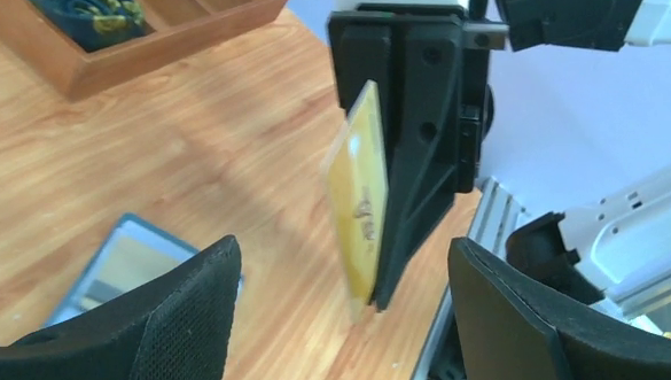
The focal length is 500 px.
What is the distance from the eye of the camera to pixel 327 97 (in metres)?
0.64

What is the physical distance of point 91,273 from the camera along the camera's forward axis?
12.61 inches

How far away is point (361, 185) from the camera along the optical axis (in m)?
0.19

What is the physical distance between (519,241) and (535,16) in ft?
0.86

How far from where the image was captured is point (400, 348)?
459 millimetres

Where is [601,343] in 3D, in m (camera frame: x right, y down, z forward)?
(0.038, 0.022, 0.069)

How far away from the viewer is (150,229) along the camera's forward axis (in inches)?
14.19

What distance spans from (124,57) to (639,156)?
26.38 inches

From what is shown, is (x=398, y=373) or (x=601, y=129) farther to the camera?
(x=601, y=129)

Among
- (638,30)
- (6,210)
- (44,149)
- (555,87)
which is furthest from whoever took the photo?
(555,87)

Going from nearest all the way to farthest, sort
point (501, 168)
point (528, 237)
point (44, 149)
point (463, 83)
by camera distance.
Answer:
1. point (463, 83)
2. point (44, 149)
3. point (528, 237)
4. point (501, 168)

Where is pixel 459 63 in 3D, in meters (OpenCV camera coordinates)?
(0.052, -0.053, 0.205)

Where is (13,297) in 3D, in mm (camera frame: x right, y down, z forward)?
(-194, 65, 302)

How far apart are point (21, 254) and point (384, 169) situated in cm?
24.9

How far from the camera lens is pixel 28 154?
0.36 metres

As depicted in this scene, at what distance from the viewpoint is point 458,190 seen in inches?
10.47

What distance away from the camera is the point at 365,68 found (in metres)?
0.21

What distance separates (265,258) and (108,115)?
0.18 metres

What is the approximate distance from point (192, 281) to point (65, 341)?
3.4 centimetres

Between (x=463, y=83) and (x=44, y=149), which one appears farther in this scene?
(x=44, y=149)

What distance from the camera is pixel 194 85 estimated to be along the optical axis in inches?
20.08

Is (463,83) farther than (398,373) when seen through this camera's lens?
No

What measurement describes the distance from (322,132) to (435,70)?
1.284 feet
